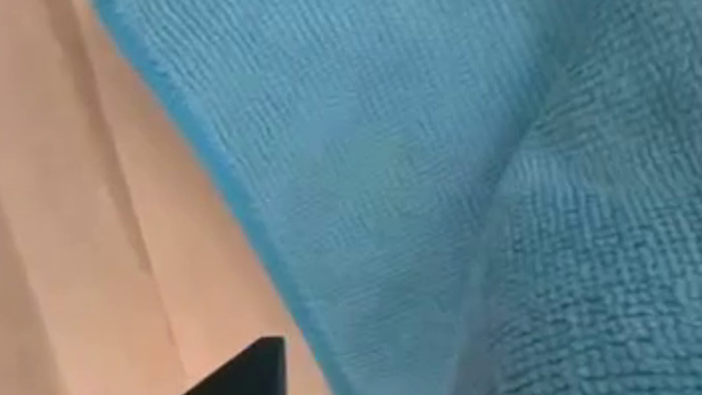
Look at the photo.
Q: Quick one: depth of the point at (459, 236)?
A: 13.3 cm
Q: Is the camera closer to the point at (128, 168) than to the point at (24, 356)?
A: yes
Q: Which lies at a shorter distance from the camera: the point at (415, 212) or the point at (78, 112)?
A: the point at (415, 212)
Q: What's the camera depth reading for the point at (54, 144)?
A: 17.8 cm
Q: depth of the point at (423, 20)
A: 12.9 cm
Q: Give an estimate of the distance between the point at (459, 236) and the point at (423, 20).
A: 4.3 cm
